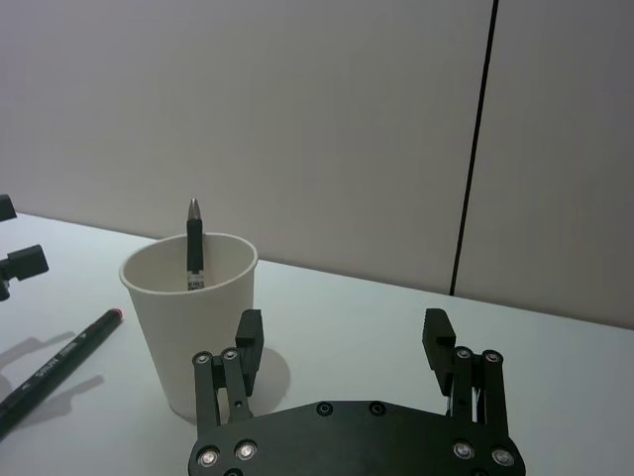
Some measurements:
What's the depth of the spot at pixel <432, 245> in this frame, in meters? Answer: Depth: 0.427 meters.
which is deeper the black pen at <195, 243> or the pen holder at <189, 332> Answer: Farther: the black pen
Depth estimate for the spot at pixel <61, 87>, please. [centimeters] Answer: It's roughly 53.3 centimeters from the lens.
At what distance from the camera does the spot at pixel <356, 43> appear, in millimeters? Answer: Estimated at 375 millimeters.
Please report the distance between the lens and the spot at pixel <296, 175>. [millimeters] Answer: Its depth is about 454 millimeters.
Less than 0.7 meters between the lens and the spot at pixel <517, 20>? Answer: Yes
